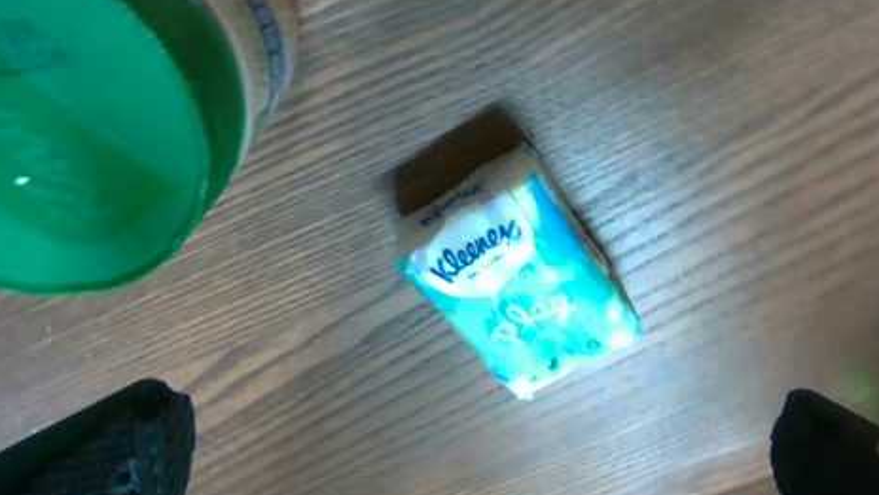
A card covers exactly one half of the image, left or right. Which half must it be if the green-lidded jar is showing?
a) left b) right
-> b)
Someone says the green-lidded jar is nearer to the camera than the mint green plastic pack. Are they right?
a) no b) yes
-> b)
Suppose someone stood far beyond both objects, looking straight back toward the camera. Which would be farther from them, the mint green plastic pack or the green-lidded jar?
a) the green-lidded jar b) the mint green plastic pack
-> a)
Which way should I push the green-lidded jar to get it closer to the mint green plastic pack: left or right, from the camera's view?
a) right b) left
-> a)
